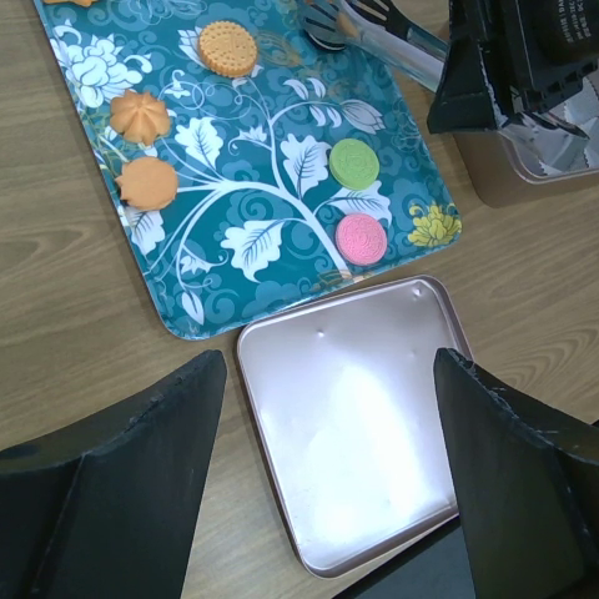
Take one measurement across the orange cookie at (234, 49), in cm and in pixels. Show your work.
Actual size: about 4.7 cm
Edge pixels: (197, 49), (256, 49)
Apparent size = 256 - 197 = 59 px
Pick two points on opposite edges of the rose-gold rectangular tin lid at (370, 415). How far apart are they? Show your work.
Actual size: about 18.9 cm
Edge pixels: (337, 297), (405, 540)
Apparent size = sqrt((405 - 337)^2 + (540 - 297)^2) = 252 px
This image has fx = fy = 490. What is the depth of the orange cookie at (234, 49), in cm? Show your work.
Distance = focal length * actual size / apparent size = 490 * 4.7 / 59 = 39.0 cm
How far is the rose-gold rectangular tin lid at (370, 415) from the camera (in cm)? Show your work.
Distance = focal length * actual size / apparent size = 490 * 18.9 / 252 = 36.8 cm
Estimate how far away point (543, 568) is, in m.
0.08
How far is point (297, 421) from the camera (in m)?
0.35
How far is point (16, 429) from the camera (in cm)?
29.0
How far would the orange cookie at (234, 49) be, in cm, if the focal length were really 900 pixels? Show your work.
Distance = focal length * actual size / apparent size = 900 * 4.7 / 59 = 71.7 cm
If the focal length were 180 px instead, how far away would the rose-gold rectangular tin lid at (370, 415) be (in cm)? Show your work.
Distance = focal length * actual size / apparent size = 180 * 18.9 / 252 = 13.5 cm
